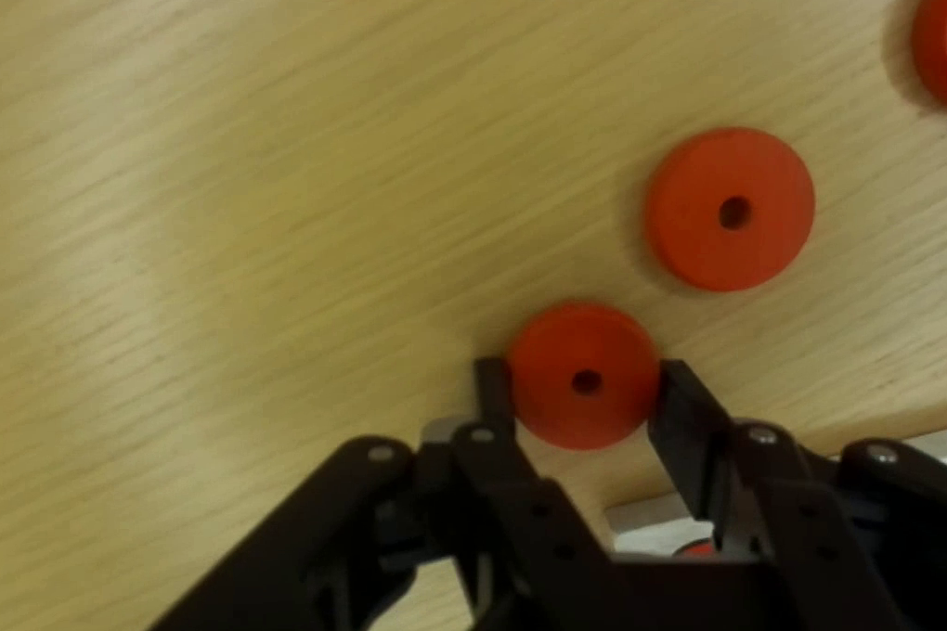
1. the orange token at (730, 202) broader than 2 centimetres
Yep.
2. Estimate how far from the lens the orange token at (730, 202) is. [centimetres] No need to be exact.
Approximately 15 centimetres.
